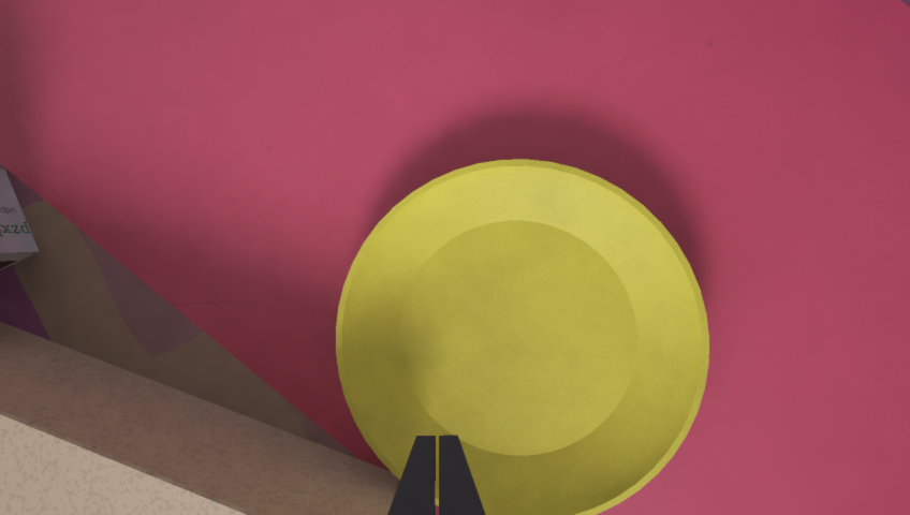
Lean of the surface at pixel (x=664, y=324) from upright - 58 deg
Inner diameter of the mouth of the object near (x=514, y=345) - 5.0 inches
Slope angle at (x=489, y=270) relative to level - 0 deg
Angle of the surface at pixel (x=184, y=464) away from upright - 0 deg
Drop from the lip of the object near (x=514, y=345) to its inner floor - 0.5 inches
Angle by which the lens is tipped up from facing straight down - 8 deg
